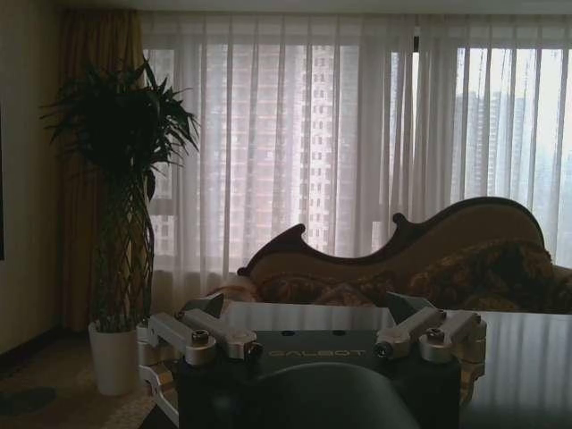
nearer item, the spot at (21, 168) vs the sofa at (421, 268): sofa at (421, 268)
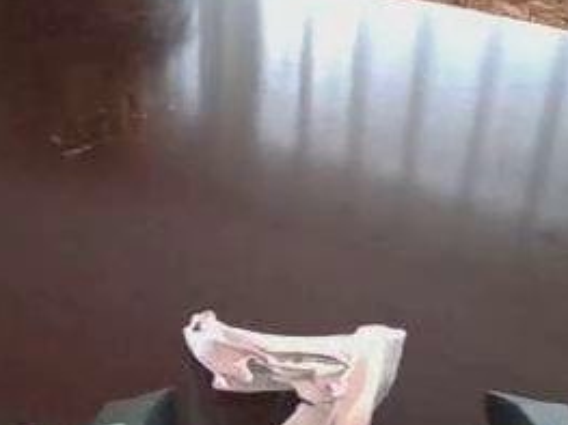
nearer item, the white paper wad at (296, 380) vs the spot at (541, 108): white paper wad at (296, 380)
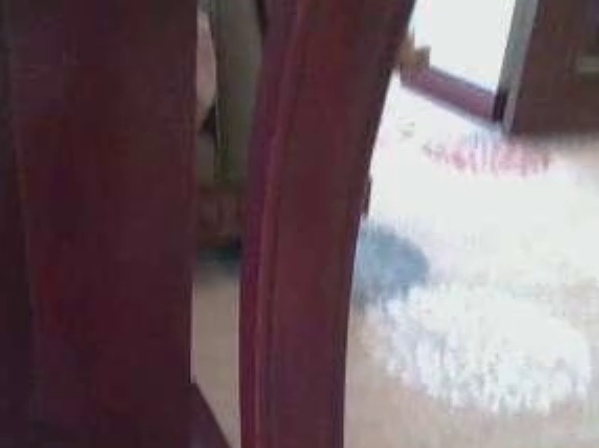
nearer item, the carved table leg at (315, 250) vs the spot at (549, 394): carved table leg at (315, 250)
